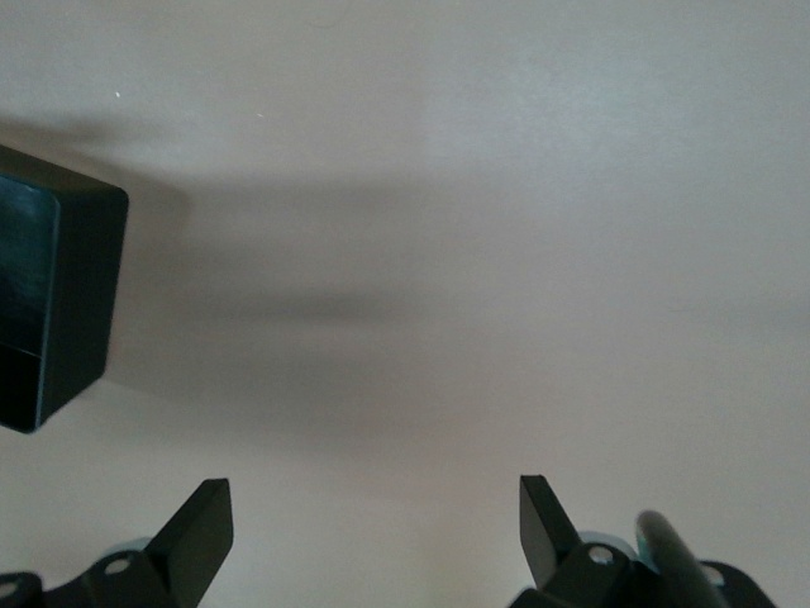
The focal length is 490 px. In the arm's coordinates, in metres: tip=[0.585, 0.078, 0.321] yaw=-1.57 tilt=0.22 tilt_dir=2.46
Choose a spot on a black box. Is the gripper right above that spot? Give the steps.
Black box: pixel (63, 218)
Spot straight below the gripper: (441, 270)
Error right in the picture ≈ -0.302 m
Error up in the picture ≈ 0.061 m
Picture right, in the arm's axes = (cos(yaw), sin(yaw)) = (cos(-1.57), sin(-1.57)) = (0.001, -1.000)
Picture up, in the arm's axes = (-sin(yaw), cos(yaw)) = (1.000, 0.001)
Move = error right × picture right + error up × picture up = -0.302 × (0.001, -1.000) + 0.061 × (1.000, 0.001) = (0.061, 0.302) m
New position = tip + move = (0.585, 0.078) + (0.061, 0.302) = (0.646, 0.380) m
Distance to move = √(0.061² + 0.302²) = 0.308 m
Lined up (within 0.02 m)? 0.308 ≥ 0.02, so no
